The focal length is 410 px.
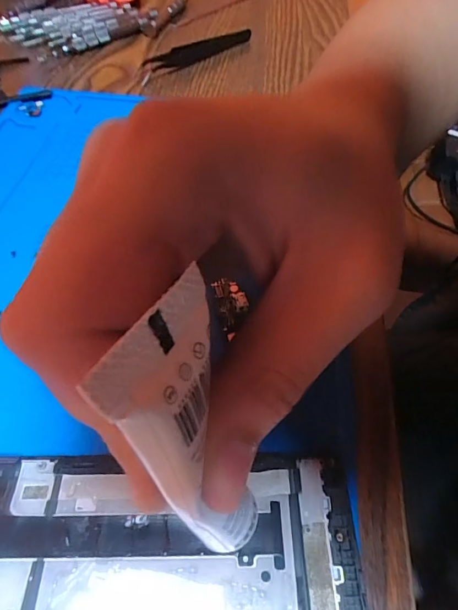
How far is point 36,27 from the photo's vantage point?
0.362m

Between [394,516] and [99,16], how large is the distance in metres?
0.442

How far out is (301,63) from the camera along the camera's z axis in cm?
34.7

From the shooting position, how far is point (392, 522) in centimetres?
14.2

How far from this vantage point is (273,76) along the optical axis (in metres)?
0.330

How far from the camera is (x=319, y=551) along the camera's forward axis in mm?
130

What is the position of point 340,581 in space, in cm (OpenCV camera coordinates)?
(3.4, 8.4, 12.6)

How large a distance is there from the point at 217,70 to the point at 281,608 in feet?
1.166

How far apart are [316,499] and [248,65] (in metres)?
0.338

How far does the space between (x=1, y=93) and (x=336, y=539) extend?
35.1 cm

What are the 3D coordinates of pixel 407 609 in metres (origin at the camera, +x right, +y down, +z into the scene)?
(0.055, 0.094, 0.128)

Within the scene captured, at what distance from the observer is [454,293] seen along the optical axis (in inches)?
20.21

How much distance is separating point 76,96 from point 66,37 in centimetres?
9.5

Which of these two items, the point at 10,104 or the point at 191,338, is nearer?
the point at 191,338

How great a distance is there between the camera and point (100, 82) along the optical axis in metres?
0.320

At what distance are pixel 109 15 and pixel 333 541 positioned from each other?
1.448 ft

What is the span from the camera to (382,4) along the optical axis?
0.241 m

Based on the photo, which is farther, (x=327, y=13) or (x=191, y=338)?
(x=327, y=13)

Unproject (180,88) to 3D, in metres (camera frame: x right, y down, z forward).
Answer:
(-0.038, -0.170, 0.323)

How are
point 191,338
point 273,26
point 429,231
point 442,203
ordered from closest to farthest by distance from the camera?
point 191,338
point 273,26
point 429,231
point 442,203

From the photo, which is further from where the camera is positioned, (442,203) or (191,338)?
(442,203)

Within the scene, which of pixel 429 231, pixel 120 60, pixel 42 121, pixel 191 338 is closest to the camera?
pixel 191 338

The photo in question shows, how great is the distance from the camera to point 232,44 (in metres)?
0.360
